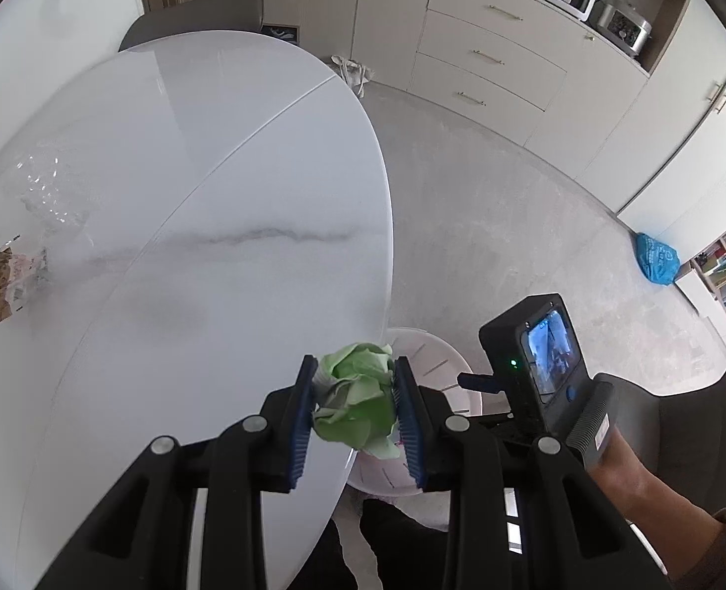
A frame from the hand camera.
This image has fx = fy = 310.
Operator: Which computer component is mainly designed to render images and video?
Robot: The graphics card (GPU)
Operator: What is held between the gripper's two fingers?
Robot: A crumpled pale green object
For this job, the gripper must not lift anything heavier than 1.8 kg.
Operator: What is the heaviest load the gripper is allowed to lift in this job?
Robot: The gripper may lift at most 1.8 kg.
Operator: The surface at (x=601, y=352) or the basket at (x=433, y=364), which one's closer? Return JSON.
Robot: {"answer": "basket at (x=433, y=364)"}
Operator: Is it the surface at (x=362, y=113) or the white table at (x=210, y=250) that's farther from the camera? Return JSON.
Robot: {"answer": "surface at (x=362, y=113)"}
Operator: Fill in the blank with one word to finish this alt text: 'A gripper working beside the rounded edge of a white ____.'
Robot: Table
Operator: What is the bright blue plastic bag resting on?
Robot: The grey floor
